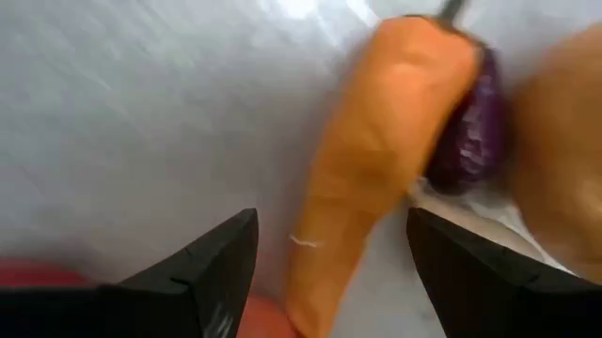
required gripper move to reach the purple eggplant = right 53 mm; up 19 mm; forward 17 mm
